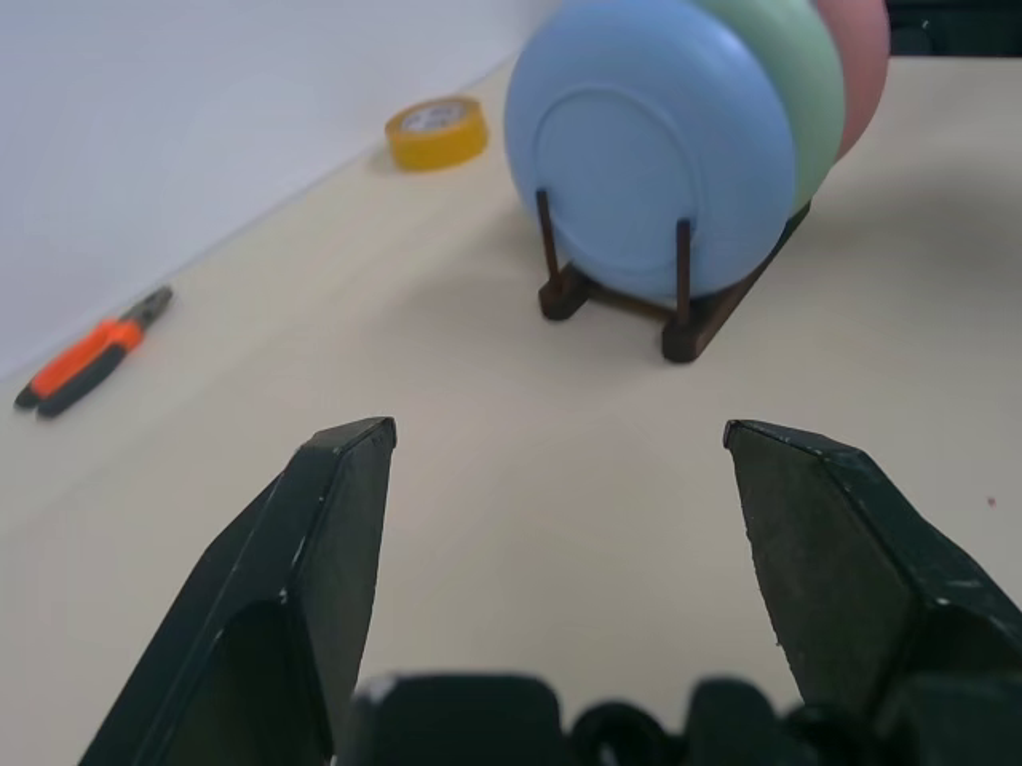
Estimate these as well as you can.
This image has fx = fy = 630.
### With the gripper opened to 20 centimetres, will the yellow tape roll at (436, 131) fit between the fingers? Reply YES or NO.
YES

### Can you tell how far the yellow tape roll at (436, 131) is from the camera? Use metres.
0.596 metres

